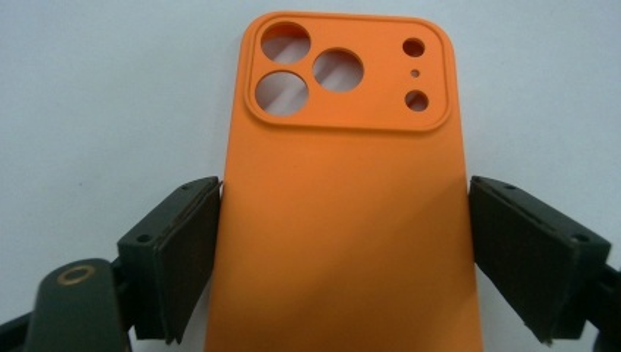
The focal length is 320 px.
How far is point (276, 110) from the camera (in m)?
0.11
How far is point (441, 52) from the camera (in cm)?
9.9
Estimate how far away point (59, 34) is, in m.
0.12
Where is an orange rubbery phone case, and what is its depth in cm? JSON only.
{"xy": [343, 270], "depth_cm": 8.1}
